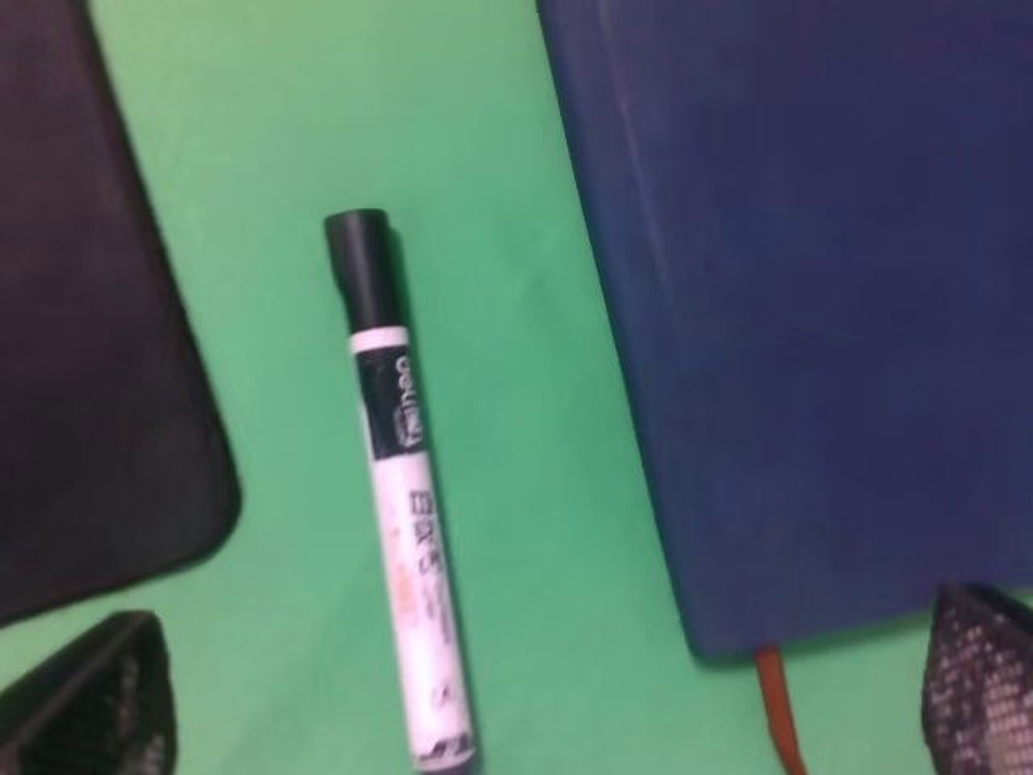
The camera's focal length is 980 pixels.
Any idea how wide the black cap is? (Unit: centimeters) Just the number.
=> 1.5
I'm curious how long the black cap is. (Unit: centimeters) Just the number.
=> 3.1
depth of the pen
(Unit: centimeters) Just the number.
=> 24.2
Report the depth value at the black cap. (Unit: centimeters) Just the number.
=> 25.2
